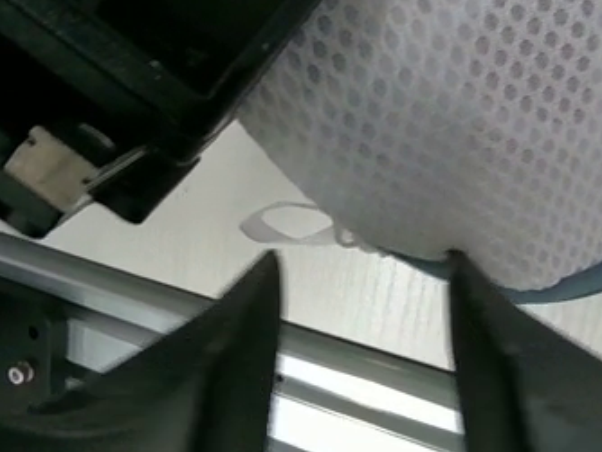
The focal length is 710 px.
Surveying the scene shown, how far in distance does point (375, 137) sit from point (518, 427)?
0.06 meters

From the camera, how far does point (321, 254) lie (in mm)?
267

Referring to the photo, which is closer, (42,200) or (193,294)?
(42,200)

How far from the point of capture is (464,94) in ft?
0.41

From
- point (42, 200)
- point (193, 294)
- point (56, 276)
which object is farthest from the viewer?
point (56, 276)

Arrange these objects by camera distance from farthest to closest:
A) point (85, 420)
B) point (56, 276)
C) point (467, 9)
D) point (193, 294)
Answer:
point (56, 276) > point (193, 294) > point (467, 9) > point (85, 420)

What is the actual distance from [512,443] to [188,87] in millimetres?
61

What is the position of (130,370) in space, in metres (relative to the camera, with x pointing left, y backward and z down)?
(0.021, -0.092, 0.018)

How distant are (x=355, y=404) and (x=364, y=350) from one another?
0.074ft

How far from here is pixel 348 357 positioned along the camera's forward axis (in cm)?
27.3

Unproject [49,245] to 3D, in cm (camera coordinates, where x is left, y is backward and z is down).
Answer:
(11.3, -33.2, 0.8)

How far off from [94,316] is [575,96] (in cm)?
25.4

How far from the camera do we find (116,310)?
1.055ft

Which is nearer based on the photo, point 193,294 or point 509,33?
point 509,33

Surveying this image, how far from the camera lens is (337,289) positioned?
267 millimetres

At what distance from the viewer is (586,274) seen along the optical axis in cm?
16.1

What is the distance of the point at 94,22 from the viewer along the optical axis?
94mm

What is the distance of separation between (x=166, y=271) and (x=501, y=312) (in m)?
0.21

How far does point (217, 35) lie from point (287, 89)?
0.072 feet

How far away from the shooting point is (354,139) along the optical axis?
0.13m

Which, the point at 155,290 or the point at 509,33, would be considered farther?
the point at 155,290

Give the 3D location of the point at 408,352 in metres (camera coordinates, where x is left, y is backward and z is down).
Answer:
(-0.040, -0.260, 0.046)

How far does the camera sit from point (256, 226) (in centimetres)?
27.7
